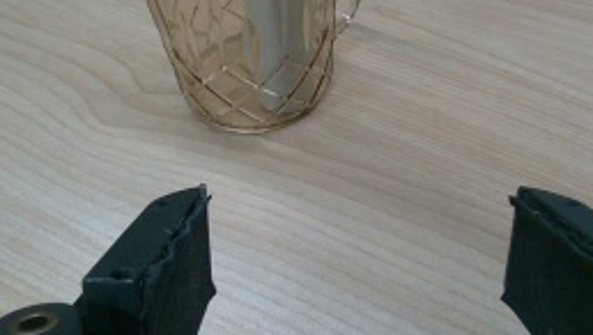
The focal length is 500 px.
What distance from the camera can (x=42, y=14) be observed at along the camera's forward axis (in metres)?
0.284

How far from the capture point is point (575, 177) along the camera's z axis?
0.197 metres

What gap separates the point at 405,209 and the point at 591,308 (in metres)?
0.120

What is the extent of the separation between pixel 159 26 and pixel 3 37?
13.3 cm

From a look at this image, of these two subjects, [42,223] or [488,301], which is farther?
[42,223]

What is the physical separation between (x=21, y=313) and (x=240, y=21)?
0.131 m

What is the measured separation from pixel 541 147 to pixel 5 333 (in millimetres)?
203

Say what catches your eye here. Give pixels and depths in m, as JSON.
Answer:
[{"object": "faceted cup", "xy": [247, 17], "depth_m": 0.177}]

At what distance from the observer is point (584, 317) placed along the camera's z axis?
0.075 m

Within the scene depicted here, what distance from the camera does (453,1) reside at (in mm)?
270

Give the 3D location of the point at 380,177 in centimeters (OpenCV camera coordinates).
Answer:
(3.4, 0.4, 20.4)

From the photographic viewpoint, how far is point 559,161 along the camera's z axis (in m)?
0.202

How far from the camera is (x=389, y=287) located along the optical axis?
0.175 metres

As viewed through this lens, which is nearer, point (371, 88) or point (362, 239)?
point (362, 239)

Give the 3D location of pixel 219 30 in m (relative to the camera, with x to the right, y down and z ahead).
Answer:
(-0.027, -0.049, 0.182)

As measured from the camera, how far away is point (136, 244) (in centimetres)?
7.8

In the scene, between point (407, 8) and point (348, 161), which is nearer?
point (348, 161)

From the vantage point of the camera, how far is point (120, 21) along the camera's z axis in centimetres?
27.6
